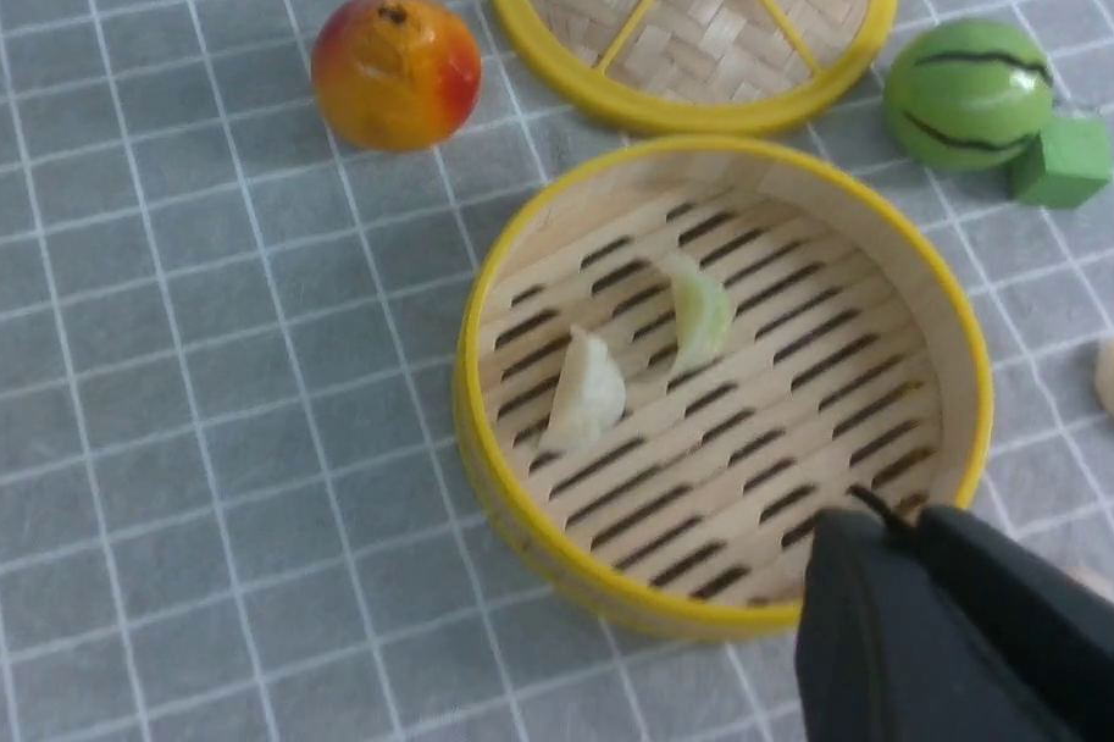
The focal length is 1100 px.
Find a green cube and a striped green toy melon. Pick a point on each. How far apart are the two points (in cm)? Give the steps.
Green cube: pixel (1060, 160), depth ≈ 55.3 cm
Striped green toy melon: pixel (969, 94), depth ≈ 53.0 cm
Difference across the image ≈ 6.3 cm
Depth difference = 55.3 − 53.0 = 2.3 cm
Distance = √(difference across the image² + depth difference²) = √(6.3² + 2.3²) = 6.7 cm
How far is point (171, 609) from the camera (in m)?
0.470
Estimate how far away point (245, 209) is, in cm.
55.0
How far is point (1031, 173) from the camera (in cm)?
56.5
